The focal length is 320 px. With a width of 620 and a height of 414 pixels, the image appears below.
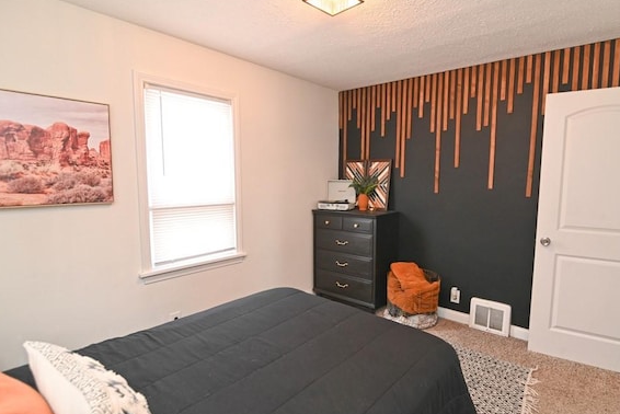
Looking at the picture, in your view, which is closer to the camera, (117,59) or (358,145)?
(117,59)

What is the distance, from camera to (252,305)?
2.07m

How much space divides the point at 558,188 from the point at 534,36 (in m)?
1.17

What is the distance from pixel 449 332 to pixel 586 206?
1.55 meters

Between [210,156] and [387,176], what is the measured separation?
6.36 feet

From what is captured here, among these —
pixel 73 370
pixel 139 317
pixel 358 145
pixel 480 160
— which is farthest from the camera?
pixel 358 145

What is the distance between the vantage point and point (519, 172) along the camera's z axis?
111 inches

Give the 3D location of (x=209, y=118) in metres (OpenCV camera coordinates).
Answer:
(-0.86, -0.76, 2.82)

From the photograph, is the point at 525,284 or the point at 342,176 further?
the point at 342,176

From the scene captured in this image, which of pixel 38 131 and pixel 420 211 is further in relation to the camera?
pixel 420 211

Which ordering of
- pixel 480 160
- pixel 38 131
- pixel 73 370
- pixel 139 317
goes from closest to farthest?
pixel 73 370 → pixel 38 131 → pixel 139 317 → pixel 480 160

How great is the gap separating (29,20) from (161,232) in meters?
1.51

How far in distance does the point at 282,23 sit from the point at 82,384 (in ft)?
7.30

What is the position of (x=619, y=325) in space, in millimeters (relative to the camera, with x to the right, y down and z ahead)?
(2303, 884, 2310)

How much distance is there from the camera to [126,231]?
2.37m

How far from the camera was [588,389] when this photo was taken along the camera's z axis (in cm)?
214

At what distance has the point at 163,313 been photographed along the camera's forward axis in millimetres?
2593

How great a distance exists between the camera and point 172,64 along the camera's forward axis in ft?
8.29

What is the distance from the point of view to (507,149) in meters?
2.89

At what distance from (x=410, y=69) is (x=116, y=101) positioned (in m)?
2.53

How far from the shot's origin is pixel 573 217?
8.05 feet

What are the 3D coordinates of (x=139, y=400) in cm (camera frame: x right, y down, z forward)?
(-53, 60, 103)

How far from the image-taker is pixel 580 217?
2426mm
